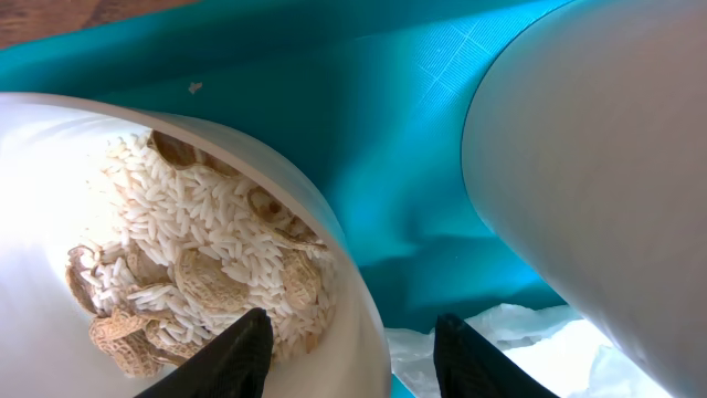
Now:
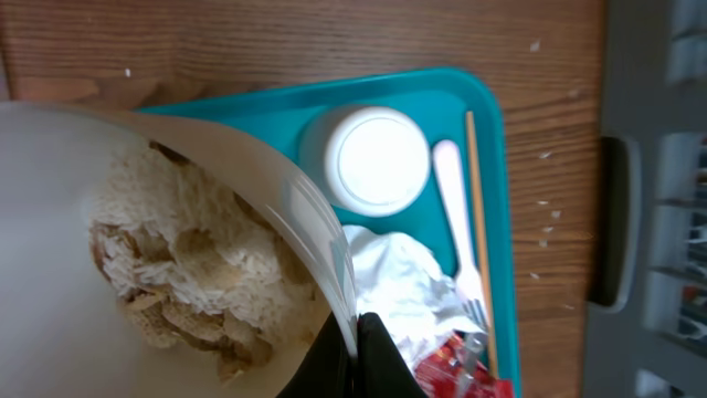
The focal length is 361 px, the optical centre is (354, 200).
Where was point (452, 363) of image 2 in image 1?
out of view
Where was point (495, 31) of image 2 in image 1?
out of view
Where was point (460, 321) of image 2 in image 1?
out of view
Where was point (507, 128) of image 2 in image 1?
out of view
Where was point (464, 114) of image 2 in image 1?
out of view
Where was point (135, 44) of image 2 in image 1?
out of view
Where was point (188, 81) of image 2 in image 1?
out of view
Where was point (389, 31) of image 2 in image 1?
out of view
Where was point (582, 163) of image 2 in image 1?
out of view
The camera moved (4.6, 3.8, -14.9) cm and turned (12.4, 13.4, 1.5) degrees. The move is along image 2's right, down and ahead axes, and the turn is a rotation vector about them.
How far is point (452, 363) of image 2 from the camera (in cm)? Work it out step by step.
Match in image 1: out of view, so can't triangulate
Estimated depth ≈ 29.3 cm
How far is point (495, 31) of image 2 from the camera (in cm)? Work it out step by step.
Match in image 1: out of view, so can't triangulate
Estimated depth ≈ 27.4 cm
